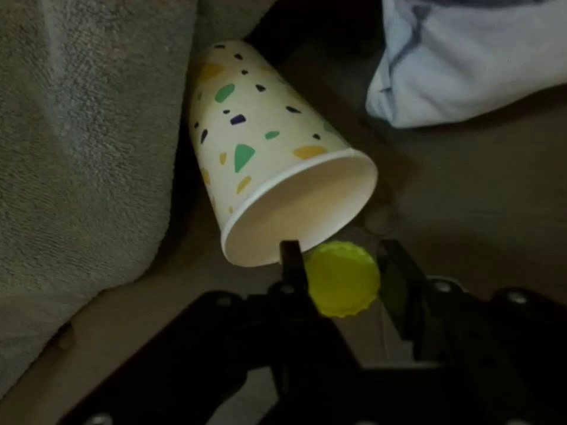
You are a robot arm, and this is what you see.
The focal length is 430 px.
Operator: Who is nearer to the camera, the spot at pixel (x=527, y=163) or the spot at pixel (x=139, y=309)?
Robot: The spot at pixel (x=527, y=163)
Operator: How far into the scene is the spot at pixel (x=234, y=72), counting from the camera?
Robot: 22.7 cm
Operator: Tell me the distance from the viewpoint to the spot at pixel (x=450, y=59).
Robot: 18.6 cm
Operator: Estimate the true distance between the spot at pixel (x=499, y=69) and the spot at pixel (x=507, y=87).
Robot: 1.0 cm
Operator: what's the real distance the spot at pixel (x=234, y=72) to the spot at pixel (x=450, y=59)
Robot: 10.5 cm
Operator: Please compute the straight-line distance between the spot at pixel (x=139, y=309) and the spot at pixel (x=527, y=163).
Robot: 25.2 cm
Operator: What's the depth to the spot at pixel (x=499, y=69)?
Robot: 17.3 cm
Operator: depth of the spot at pixel (x=439, y=60)
Robot: 19.1 cm
